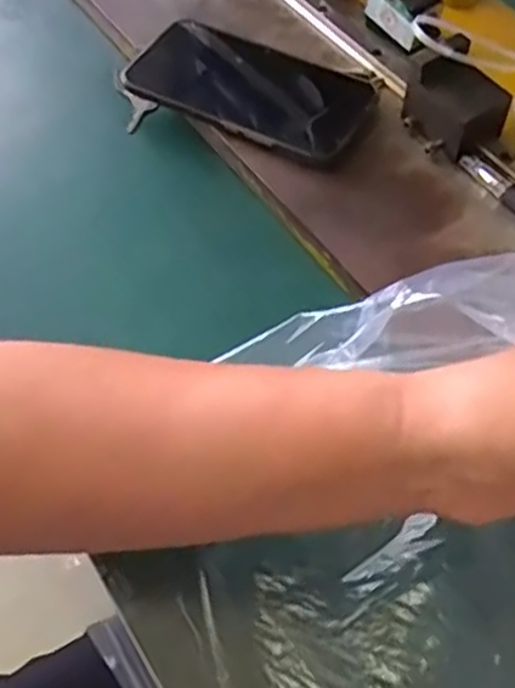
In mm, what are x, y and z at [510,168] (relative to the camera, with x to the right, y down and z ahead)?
(151, -104, 444)

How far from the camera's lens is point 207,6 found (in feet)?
1.807

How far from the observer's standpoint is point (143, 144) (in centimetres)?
53.3

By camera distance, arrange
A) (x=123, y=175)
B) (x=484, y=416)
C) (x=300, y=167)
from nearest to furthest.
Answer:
(x=484, y=416)
(x=300, y=167)
(x=123, y=175)

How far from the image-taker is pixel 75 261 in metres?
0.560

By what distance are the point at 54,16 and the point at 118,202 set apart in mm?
178

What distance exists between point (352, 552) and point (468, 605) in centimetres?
5.2

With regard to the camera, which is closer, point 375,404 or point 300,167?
point 375,404

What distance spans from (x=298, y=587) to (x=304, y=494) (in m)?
0.065

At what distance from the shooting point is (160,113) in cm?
52.7

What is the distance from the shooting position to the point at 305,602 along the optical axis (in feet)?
1.100

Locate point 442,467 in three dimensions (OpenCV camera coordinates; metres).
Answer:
(0.067, 0.044, 0.281)

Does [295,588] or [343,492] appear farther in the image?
[295,588]

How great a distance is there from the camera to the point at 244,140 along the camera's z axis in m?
0.475

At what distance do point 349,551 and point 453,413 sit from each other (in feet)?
0.325

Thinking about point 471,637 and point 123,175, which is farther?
point 123,175

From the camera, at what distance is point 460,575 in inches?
13.17

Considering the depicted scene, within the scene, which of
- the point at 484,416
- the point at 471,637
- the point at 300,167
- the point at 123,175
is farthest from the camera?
the point at 123,175

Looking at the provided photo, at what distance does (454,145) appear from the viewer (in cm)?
45.3

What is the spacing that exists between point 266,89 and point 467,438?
1.210 feet

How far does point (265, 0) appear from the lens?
542 millimetres

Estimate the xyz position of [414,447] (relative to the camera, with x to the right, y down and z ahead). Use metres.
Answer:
(0.057, 0.037, 0.278)
